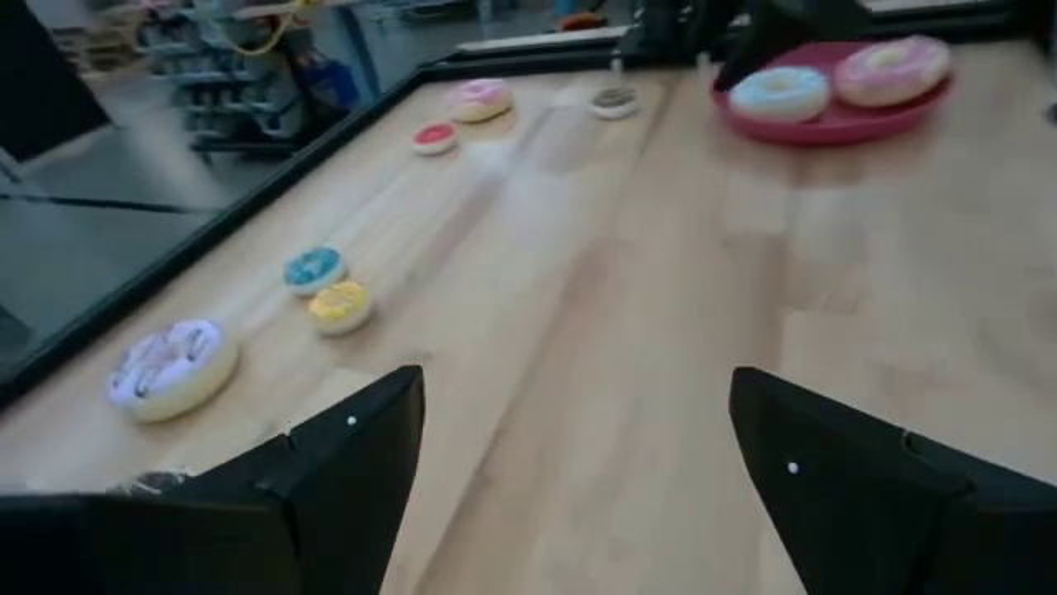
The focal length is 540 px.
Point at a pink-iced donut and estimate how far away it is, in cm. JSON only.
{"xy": [894, 71], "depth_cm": 44.3}
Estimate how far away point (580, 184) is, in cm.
47.6
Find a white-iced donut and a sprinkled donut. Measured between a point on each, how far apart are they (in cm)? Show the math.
White-iced donut: pixel (174, 371), depth ≈ 34.8 cm
Sprinkled donut: pixel (483, 98), depth ≈ 63.1 cm
Difference in the image plane ≈ 33.6 cm
Depth difference = 63.1 - 34.8 = 28.3 cm
Distance = √(difference in the image plane² + depth difference²) = √(33.6² + 28.3²) = 43.9 cm
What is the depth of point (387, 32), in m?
4.021
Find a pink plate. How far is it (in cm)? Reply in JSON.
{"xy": [849, 124], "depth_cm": 41.9}
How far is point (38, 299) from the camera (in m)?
2.439
